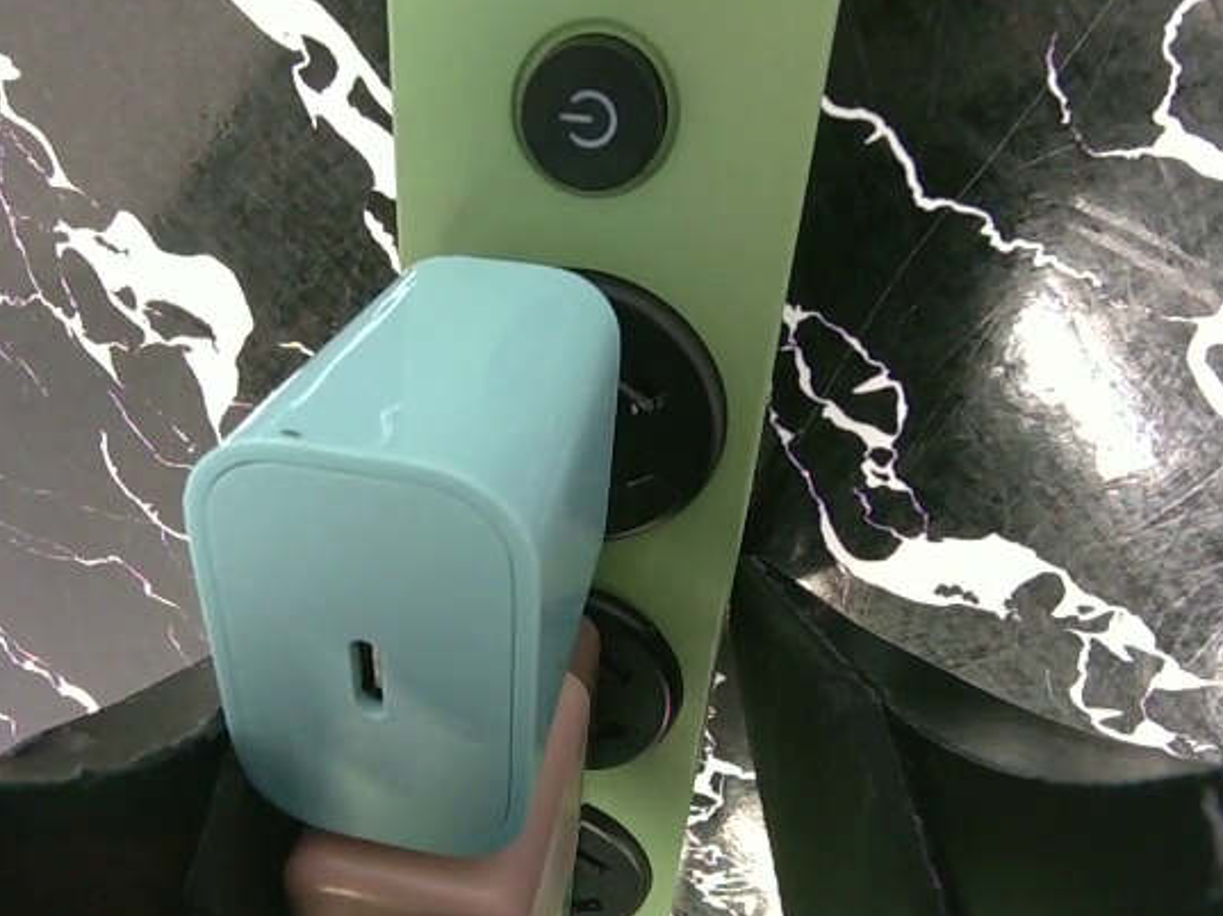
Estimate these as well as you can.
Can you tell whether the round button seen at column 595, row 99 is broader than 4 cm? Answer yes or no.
no
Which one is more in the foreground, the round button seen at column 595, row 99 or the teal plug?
the teal plug
